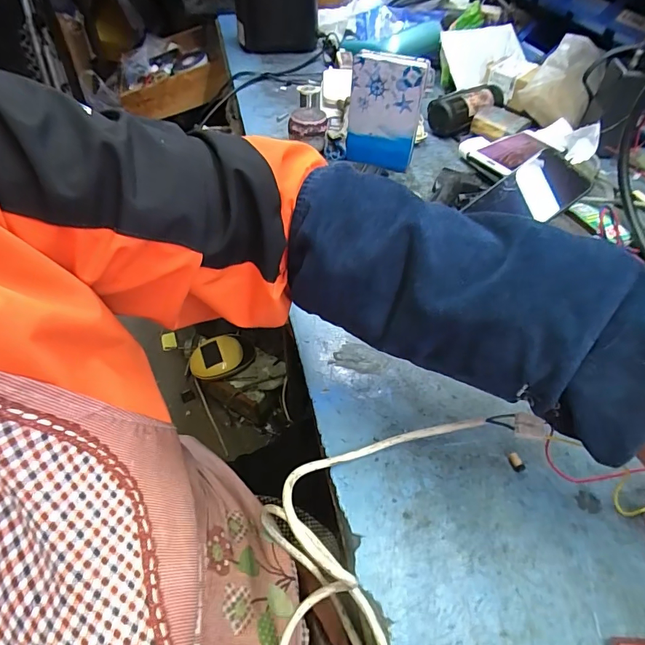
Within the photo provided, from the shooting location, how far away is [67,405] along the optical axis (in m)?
0.199

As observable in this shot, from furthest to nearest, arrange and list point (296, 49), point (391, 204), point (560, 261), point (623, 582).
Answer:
point (296, 49)
point (623, 582)
point (391, 204)
point (560, 261)

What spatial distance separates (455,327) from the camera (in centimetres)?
23.4

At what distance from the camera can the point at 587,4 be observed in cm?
72.9

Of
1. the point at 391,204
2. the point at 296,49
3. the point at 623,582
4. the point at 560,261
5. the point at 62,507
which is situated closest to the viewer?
the point at 62,507

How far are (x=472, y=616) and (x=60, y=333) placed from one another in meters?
0.301

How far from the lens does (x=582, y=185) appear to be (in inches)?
19.22

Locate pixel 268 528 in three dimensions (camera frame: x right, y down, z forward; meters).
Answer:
(-0.046, 0.175, 0.357)

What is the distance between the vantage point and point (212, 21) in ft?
4.047

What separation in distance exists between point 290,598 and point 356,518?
0.086m

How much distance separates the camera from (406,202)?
258 millimetres

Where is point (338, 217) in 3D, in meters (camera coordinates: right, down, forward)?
(0.009, -0.063, 0.254)

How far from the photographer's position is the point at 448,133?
724mm

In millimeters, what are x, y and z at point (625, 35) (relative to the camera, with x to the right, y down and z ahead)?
(499, -472, 693)

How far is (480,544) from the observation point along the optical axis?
0.306 metres

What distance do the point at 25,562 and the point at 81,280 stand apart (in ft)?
0.435

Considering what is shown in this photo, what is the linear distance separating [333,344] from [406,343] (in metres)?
0.164

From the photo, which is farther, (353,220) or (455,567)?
(455,567)

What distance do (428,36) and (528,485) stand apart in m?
0.834

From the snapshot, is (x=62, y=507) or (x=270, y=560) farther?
(x=270, y=560)

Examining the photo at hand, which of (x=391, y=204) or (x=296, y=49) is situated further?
(x=296, y=49)

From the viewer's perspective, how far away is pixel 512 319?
217mm

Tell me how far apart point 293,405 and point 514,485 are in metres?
0.859
